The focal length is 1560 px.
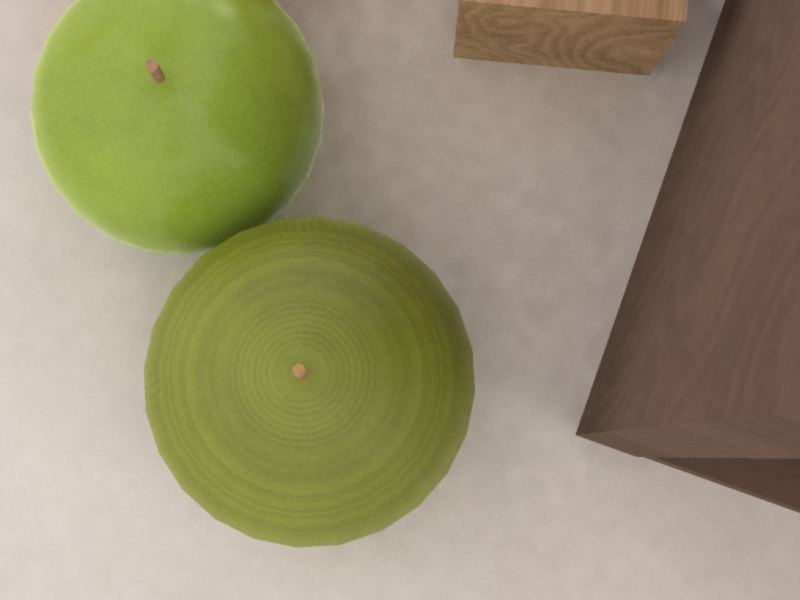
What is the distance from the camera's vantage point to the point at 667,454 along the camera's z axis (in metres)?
0.323

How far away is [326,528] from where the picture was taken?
323 millimetres

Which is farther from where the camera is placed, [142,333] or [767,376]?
[142,333]

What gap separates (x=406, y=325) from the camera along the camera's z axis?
31.7cm

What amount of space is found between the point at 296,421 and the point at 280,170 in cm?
5.9

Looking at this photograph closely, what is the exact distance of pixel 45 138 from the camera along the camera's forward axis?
33.5cm

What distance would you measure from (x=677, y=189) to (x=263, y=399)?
0.105m

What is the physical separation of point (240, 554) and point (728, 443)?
0.530 feet

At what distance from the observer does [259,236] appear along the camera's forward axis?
1.079ft

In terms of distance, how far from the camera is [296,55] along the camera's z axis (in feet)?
1.109

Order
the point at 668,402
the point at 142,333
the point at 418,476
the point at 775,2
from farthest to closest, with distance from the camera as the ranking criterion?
1. the point at 142,333
2. the point at 418,476
3. the point at 775,2
4. the point at 668,402

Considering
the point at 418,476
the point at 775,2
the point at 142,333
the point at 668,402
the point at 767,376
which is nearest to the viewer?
the point at 767,376

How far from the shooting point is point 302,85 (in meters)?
0.337

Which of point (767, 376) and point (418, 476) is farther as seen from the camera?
point (418, 476)

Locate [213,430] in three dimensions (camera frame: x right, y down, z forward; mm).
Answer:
(-37, 26, 314)

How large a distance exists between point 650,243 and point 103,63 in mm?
130

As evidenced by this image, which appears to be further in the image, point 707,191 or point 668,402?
point 707,191

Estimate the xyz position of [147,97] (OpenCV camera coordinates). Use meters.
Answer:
(-0.052, -0.042, 0.322)

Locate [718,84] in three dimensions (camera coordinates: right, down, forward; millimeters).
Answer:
(69, -47, 339)

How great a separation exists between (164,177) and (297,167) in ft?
0.103

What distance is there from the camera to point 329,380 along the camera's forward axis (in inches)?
12.20

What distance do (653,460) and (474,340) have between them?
51 millimetres

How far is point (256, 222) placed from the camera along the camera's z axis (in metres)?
0.344
